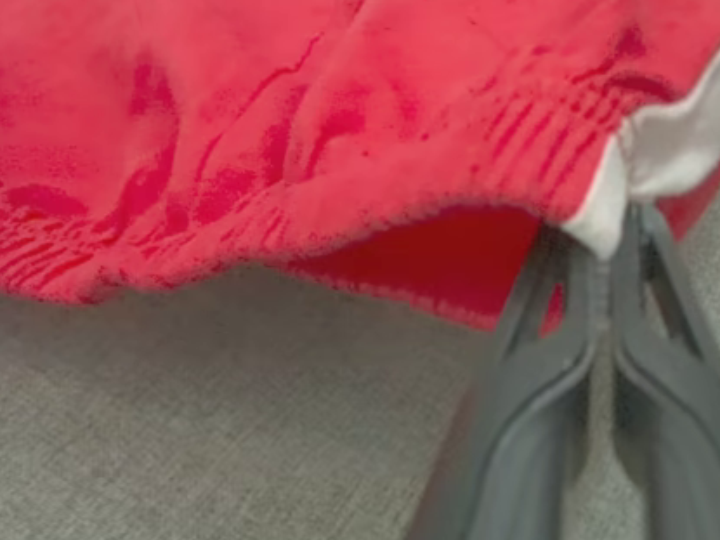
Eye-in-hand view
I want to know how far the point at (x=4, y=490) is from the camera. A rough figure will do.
Approximately 0.18 meters

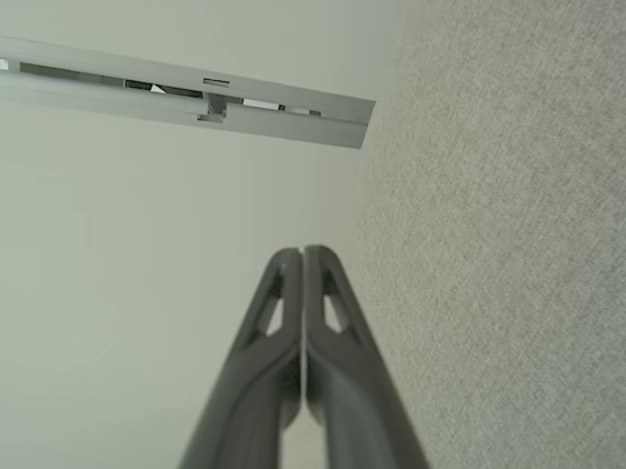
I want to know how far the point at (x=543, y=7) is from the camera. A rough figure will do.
Approximately 0.23 meters

